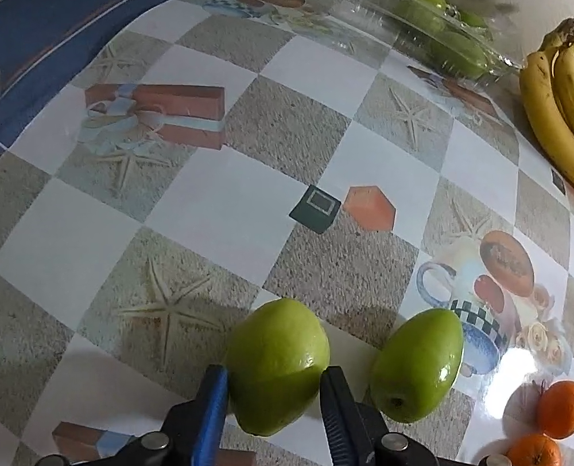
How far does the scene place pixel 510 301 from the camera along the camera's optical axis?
0.611 feet

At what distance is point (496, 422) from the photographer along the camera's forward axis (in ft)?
0.50

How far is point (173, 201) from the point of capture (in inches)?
6.70

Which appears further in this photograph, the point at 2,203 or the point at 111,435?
the point at 2,203

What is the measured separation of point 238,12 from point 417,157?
7.16 inches

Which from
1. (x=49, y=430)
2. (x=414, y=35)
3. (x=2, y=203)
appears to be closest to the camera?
(x=49, y=430)

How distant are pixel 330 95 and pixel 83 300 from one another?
18.9 centimetres

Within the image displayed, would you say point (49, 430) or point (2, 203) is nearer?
point (49, 430)

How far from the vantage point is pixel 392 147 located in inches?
8.36

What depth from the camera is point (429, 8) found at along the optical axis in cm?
23.1

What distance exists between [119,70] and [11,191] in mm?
106

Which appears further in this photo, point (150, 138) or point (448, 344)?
point (150, 138)

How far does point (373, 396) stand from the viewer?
135 millimetres

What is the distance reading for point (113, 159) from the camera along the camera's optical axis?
0.17 metres

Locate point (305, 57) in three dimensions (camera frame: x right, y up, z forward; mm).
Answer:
(14, 127, 231)

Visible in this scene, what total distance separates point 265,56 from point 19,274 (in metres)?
0.20

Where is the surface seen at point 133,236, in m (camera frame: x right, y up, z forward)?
(-0.074, 0.000, 0.159)

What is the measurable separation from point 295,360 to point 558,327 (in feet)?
0.68

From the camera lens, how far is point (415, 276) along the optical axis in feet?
0.59

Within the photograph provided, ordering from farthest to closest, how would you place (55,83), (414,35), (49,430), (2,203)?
(414,35) > (55,83) > (2,203) > (49,430)

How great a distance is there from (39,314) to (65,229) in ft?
0.15

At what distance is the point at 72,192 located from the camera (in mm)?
162

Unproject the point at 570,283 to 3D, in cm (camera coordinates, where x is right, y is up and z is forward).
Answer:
(22.0, -2.9, 20.5)
